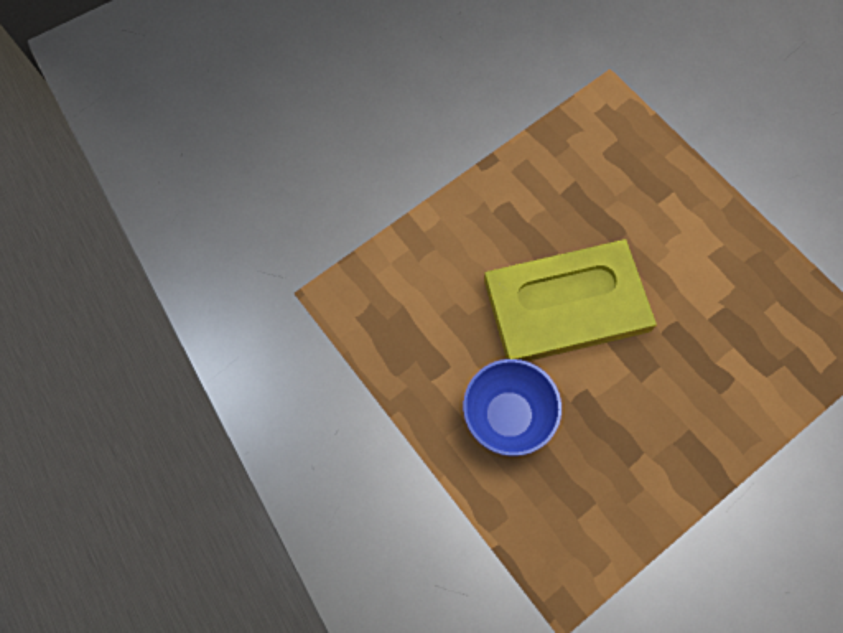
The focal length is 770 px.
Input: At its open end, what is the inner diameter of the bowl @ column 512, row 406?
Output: 78 millimeters
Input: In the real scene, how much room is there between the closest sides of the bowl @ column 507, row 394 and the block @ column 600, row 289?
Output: 9 millimeters
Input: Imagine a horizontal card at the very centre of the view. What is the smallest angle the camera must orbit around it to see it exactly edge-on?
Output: 71°
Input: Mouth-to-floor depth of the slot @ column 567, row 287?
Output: 10 millimeters
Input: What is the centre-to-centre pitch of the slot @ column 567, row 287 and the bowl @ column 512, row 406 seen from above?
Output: 127 millimeters
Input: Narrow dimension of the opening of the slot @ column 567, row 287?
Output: 29 millimeters
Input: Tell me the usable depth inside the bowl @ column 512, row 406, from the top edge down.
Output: 33 millimeters
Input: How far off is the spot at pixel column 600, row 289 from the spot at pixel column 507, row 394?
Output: 132 millimeters
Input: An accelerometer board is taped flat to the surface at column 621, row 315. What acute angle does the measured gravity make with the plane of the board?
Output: 90°
